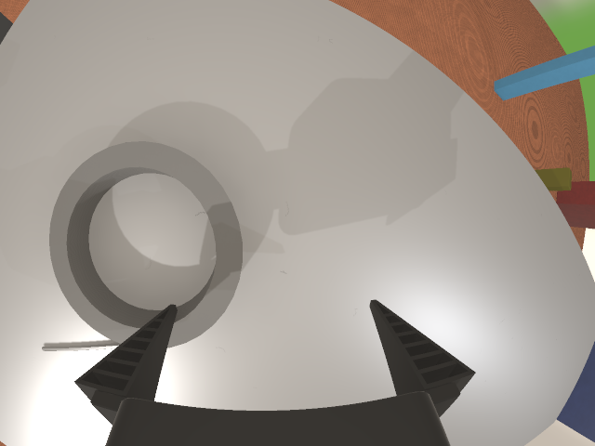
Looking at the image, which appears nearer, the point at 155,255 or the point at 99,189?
the point at 99,189

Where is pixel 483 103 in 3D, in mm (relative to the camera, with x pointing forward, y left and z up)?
(1389, -1299, 803)

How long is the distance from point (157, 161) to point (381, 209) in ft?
0.42

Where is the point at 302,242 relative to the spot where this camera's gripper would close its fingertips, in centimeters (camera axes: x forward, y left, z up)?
(2.9, -1.4, 2.9)

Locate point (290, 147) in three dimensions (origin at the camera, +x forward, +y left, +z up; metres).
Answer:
(0.142, 0.003, 0.041)

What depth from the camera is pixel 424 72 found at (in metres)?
0.17

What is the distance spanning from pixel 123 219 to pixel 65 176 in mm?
47

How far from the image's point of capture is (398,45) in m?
0.16

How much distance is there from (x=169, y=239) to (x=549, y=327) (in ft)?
1.73

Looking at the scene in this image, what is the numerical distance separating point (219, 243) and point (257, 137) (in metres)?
0.06

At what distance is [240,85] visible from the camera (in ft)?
0.43

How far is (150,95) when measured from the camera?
119mm

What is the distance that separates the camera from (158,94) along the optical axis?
0.12 metres

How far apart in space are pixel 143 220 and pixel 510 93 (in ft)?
7.41

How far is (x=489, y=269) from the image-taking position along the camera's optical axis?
0.643 feet

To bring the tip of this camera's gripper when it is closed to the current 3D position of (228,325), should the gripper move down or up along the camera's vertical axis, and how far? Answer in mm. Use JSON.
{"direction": "down", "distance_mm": 19}

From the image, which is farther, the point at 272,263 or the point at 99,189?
the point at 272,263

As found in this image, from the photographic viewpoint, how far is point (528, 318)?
23.5 cm

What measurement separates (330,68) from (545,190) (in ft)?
0.99

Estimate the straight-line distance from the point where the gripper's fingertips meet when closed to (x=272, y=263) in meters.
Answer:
0.03

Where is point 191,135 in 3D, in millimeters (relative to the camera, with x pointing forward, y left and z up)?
(127, 55, 47)

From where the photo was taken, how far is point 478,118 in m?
0.18

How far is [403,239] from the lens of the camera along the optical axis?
0.541 ft
